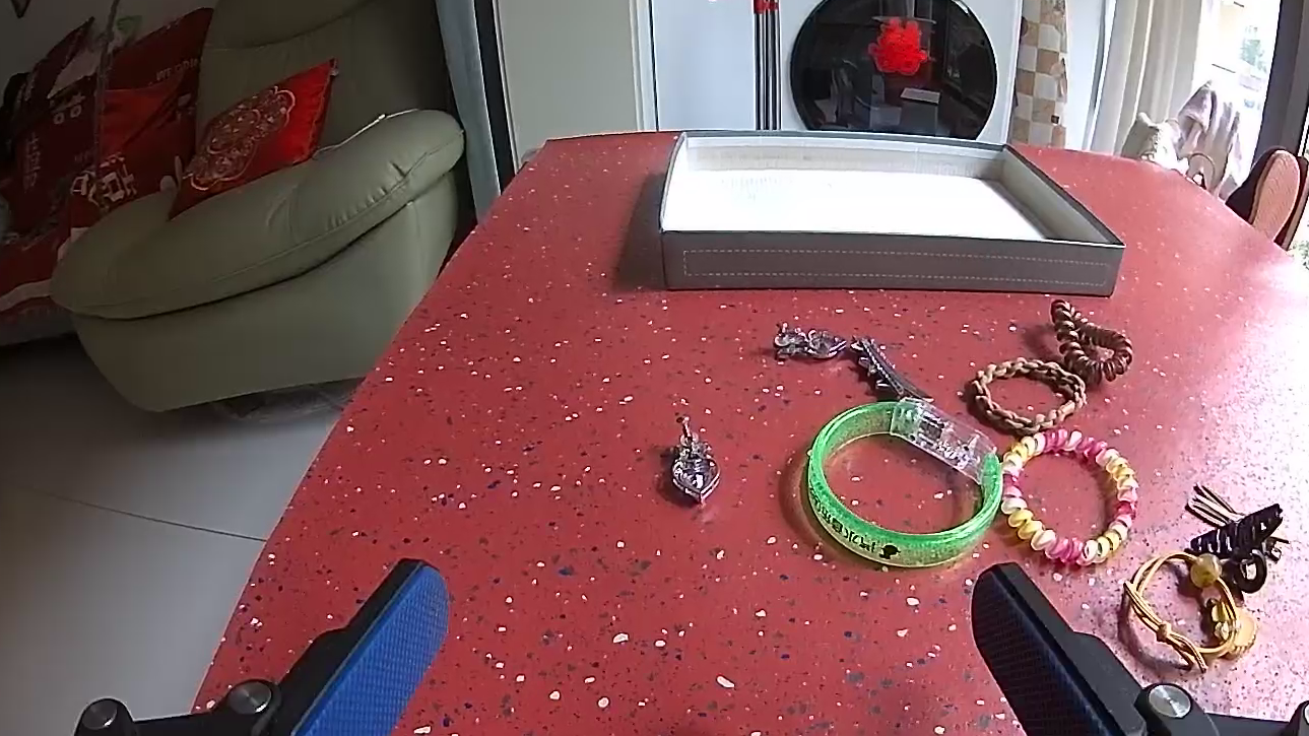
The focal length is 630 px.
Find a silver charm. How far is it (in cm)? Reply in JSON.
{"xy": [792, 343], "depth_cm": 30.2}
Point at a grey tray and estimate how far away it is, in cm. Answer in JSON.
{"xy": [832, 210], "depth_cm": 43.7}
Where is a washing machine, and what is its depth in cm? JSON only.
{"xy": [900, 13], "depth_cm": 118.1}
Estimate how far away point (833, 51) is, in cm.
124.8
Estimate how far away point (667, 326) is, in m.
0.33
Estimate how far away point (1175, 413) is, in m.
0.26
